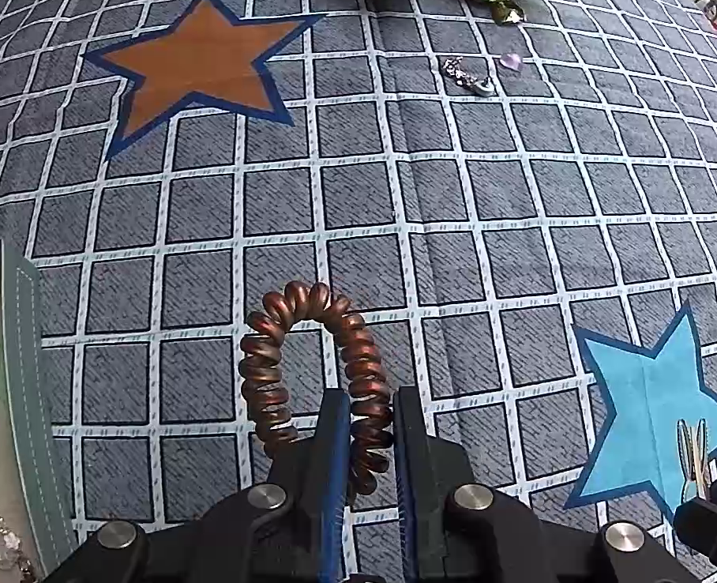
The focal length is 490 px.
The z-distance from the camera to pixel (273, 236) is 23.1cm.
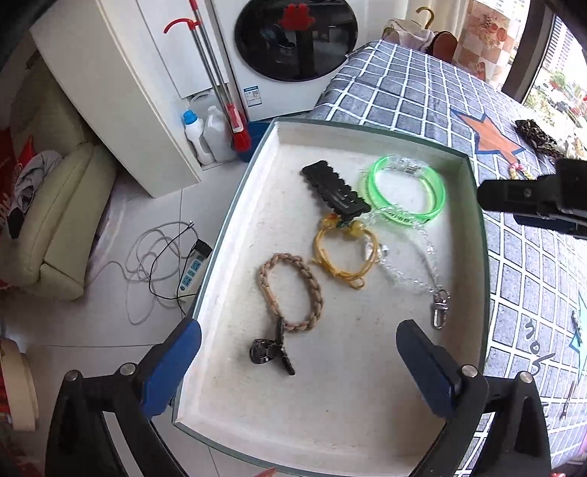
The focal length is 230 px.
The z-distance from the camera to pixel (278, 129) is 23.2cm.
